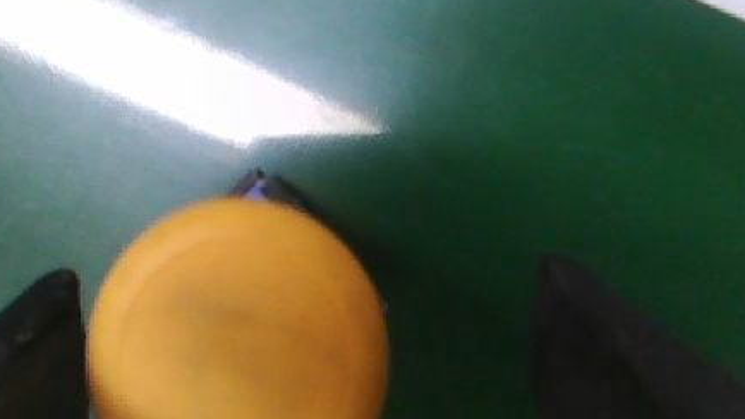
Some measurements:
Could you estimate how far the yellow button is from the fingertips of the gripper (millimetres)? 28 mm
